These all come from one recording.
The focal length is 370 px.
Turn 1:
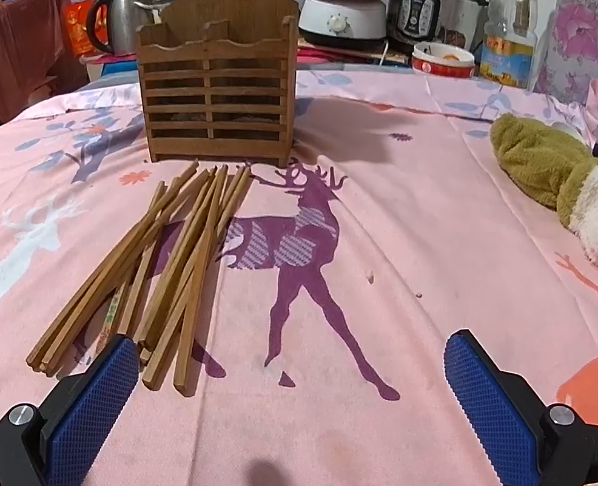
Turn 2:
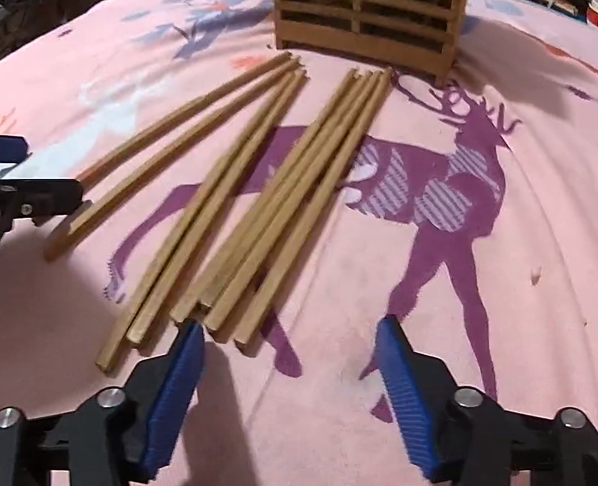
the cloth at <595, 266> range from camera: 13.4 cm
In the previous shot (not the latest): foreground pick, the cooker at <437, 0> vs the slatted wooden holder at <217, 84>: the slatted wooden holder
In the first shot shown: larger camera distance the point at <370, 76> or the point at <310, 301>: the point at <370, 76>
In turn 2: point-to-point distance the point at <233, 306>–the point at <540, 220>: 14.3 cm
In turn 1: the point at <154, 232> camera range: 24.9 cm
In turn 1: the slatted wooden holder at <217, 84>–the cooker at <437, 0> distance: 69.8 cm
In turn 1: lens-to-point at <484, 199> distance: 29.9 cm
